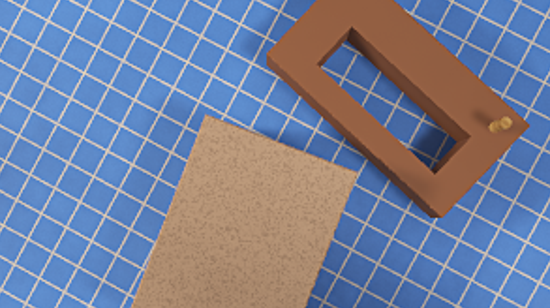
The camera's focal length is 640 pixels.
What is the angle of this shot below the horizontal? approximately 85 deg
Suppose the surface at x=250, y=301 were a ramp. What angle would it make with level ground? approximately 0 deg
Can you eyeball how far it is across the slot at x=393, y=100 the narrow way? approximately 2.5 centimetres
